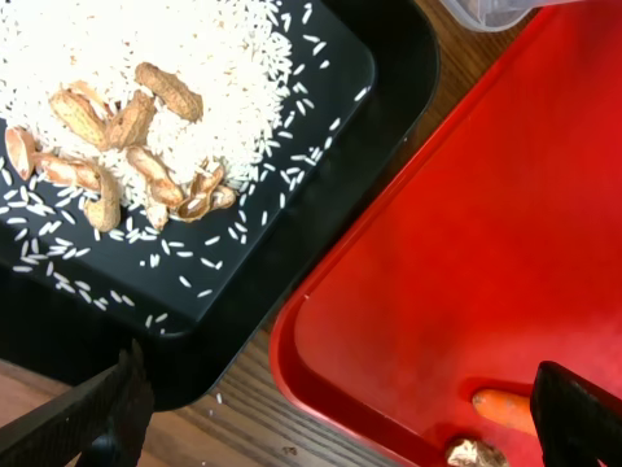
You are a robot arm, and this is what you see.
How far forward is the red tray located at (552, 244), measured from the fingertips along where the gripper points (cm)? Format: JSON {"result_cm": 15}
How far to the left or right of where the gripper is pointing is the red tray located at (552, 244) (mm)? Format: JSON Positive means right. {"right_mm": 125}
